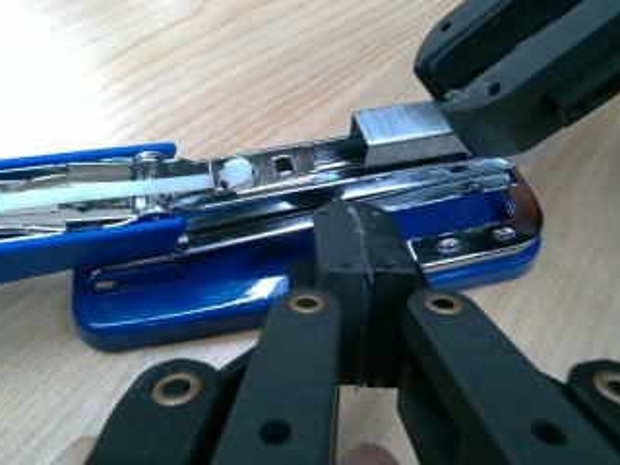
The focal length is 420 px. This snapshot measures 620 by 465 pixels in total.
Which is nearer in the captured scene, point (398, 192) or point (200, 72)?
point (398, 192)

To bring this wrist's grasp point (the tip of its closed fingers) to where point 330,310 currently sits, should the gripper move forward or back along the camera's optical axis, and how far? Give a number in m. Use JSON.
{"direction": "back", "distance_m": 0.057}

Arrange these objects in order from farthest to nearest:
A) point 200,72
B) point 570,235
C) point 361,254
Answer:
1. point 200,72
2. point 570,235
3. point 361,254

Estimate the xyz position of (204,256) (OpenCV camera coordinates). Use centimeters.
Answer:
(-2.7, 0.6, 10.6)

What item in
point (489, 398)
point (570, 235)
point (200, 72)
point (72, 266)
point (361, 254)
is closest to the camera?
point (489, 398)

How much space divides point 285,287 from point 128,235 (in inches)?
1.56

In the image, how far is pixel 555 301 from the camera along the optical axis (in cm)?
12.6

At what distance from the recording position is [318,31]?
194 millimetres

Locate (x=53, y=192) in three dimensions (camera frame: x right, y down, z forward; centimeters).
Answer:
(-5.6, -0.9, 9.0)

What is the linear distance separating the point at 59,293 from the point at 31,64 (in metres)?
0.11

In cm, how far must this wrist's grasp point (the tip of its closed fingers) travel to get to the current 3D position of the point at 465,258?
3.4

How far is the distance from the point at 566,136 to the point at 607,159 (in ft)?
0.06

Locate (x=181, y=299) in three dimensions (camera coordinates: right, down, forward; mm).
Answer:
(-32, 17, 103)

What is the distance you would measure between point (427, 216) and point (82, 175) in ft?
0.29

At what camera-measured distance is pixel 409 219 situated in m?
0.12

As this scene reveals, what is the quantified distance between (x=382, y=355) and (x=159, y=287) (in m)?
0.06

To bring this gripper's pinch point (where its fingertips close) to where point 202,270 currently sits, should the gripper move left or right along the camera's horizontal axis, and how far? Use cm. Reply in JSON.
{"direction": "left", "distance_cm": 3.6}

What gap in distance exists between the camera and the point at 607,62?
8.6 centimetres

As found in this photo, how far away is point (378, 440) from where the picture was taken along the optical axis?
100mm

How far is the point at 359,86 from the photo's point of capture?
0.573 feet

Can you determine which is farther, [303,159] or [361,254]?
[303,159]

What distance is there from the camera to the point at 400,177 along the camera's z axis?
0.11 m

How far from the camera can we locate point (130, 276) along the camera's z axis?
0.10m

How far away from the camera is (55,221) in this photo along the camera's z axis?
8.8 cm

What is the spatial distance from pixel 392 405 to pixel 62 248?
0.08 m

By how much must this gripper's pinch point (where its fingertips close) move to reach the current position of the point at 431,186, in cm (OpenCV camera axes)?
(2.4, -2.0, 0.0)
